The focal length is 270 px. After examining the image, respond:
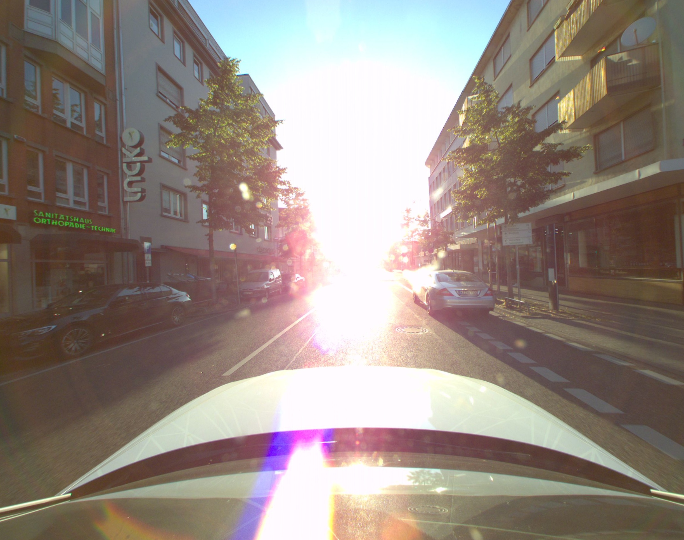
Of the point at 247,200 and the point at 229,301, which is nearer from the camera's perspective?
the point at 247,200

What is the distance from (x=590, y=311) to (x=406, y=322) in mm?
5969

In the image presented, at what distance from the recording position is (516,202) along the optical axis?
8.94 metres

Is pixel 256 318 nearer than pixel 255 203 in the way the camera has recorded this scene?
Yes

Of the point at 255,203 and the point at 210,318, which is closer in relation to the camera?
the point at 210,318

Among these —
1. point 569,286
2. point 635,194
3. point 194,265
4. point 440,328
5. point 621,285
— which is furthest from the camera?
point 194,265

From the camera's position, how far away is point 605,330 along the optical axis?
6.06 m

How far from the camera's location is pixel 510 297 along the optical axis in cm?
952

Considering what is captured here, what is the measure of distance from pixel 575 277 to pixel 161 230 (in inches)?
788

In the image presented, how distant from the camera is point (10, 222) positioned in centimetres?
829

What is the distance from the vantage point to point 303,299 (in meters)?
14.1

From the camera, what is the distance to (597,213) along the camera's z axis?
34.7 ft

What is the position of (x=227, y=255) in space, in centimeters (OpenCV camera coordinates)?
(-746, -94, 1802)

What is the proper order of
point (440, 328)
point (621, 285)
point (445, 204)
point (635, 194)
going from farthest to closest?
point (445, 204)
point (621, 285)
point (635, 194)
point (440, 328)

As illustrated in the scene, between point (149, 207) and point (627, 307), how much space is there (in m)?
19.3

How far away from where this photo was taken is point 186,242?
629 inches

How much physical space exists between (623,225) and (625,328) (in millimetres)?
7080

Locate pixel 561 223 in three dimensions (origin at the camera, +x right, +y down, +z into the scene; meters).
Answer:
(10.57, -2.24, 12.63)

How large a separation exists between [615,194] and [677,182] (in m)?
1.42

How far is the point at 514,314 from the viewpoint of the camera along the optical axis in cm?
830

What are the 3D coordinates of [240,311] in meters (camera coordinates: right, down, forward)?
(-4.12, 1.64, 11.23)

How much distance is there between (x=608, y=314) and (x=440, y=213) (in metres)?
28.8

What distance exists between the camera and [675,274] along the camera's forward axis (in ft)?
25.7
